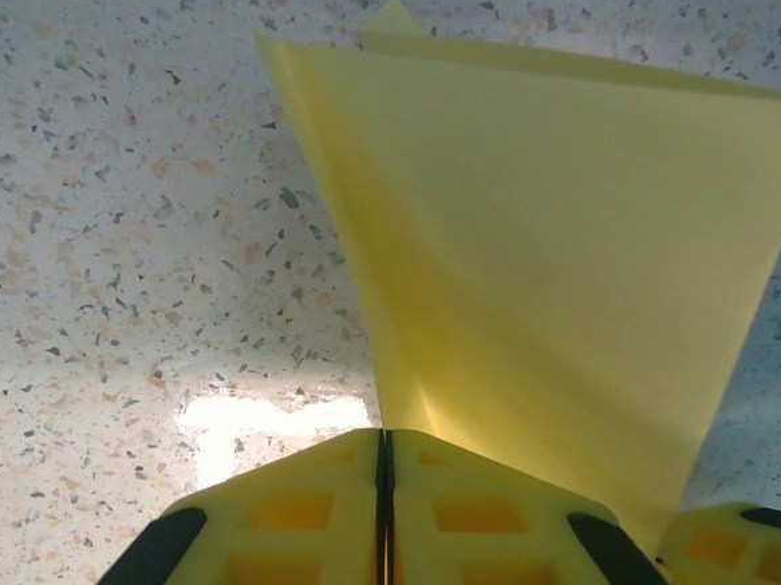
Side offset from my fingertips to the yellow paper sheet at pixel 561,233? My estimate is 40 mm to the right.
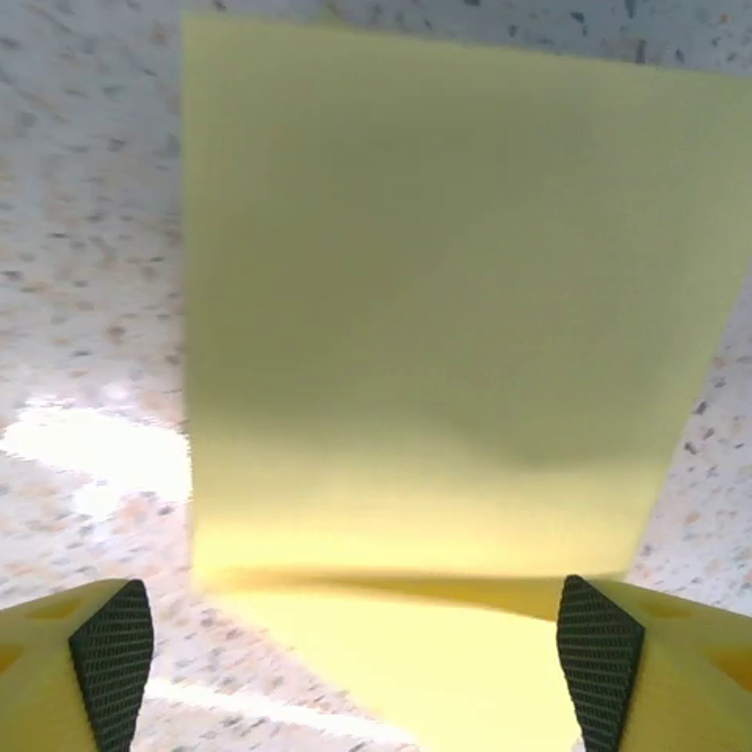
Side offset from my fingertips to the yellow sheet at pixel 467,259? My estimate is 24 mm to the right.
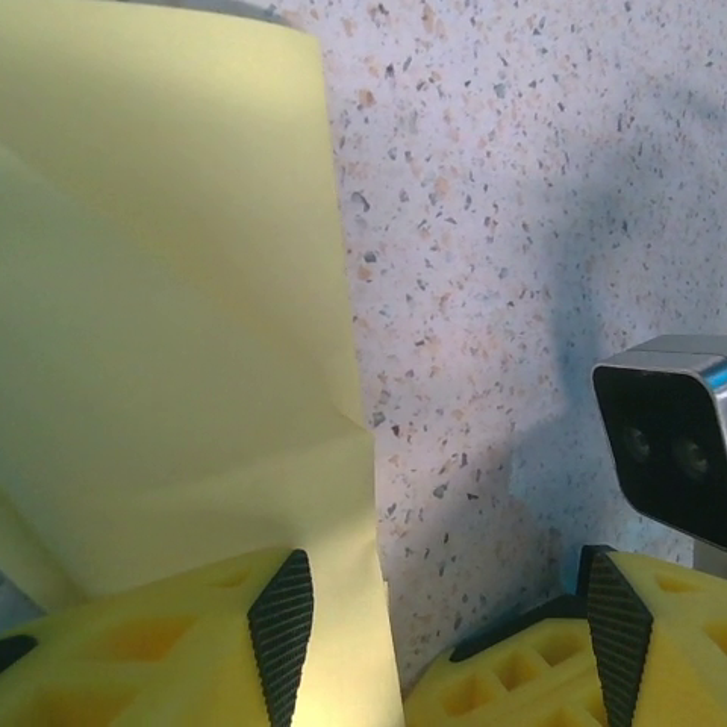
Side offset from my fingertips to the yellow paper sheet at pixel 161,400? My estimate is 41 mm to the left.
